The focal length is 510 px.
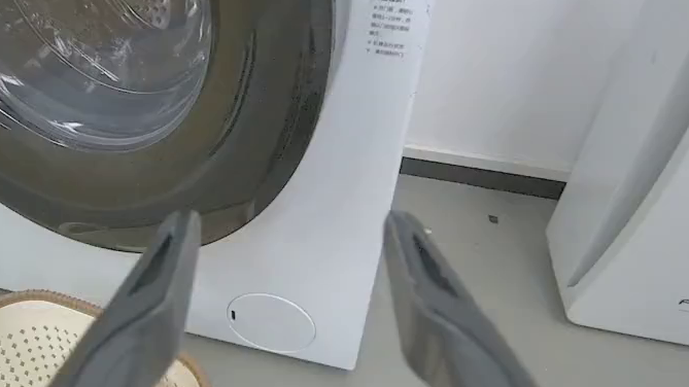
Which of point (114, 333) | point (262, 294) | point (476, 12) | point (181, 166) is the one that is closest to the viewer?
point (114, 333)

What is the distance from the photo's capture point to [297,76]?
1.119 ft

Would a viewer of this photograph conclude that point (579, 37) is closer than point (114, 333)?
No

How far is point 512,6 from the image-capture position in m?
0.857

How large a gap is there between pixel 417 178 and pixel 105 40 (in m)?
0.728

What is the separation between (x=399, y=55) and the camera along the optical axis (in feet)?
1.322

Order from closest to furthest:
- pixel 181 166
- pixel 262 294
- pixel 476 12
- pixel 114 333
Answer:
pixel 114 333 → pixel 181 166 → pixel 262 294 → pixel 476 12

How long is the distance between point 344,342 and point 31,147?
0.421m

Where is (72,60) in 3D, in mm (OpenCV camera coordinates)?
(-287, -142, 503)

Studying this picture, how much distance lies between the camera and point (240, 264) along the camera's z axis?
57.1 cm

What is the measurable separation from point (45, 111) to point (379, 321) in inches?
20.95

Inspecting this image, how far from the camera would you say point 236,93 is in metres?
0.371

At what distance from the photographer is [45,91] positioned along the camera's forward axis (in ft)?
1.646

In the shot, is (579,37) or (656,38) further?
(579,37)

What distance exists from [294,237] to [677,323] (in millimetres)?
582

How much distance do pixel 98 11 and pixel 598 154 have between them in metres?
0.684

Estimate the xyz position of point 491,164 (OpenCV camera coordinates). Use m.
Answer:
(0.287, -0.058, 1.036)

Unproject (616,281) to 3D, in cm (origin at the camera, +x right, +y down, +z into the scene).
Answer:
(36.6, 11.9, 72.7)

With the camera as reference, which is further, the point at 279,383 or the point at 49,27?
the point at 279,383

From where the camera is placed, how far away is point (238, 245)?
55.6 cm

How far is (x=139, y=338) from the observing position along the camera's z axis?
0.078 m

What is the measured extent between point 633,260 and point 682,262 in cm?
5.4

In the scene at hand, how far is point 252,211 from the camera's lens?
41.8cm
